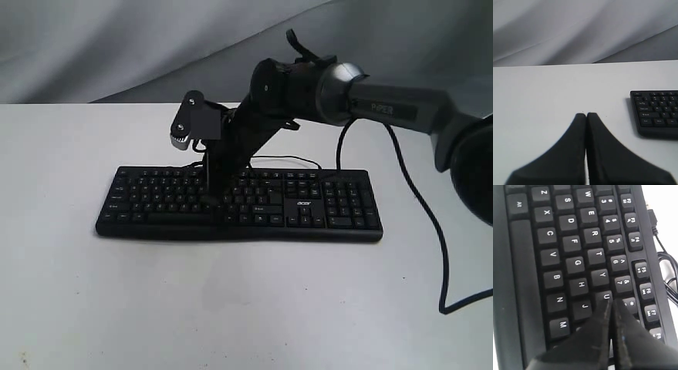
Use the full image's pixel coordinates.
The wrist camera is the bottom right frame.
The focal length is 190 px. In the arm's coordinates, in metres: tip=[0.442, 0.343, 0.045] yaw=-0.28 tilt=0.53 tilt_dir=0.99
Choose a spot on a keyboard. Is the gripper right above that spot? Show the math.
Keyboard: at (571, 262)
Going straight down, the gripper lands at: (602, 317)
Gap right in the image ≈ -0.028 m
Gap up in the image ≈ 0.045 m
Image right, in the arm's axes = (cos(yaw), sin(yaw)) = (cos(-0.28), sin(-0.28)) = (0.961, -0.276)
Image up, in the arm's axes = (-sin(yaw), cos(yaw)) = (0.276, 0.961)
Move = gap right × image right + gap up × image up = -0.028 × (0.961, -0.276) + 0.045 × (0.276, 0.961) = (-0.014, 0.051) m
New position = tip + move = (0.442, 0.343) + (-0.014, 0.051) = (0.428, 0.394) m
Length of the move = √((-0.014)² + 0.051²) = 0.053 m
Lined up (within 0.02 m)? 0.053 ≥ 0.02, so no
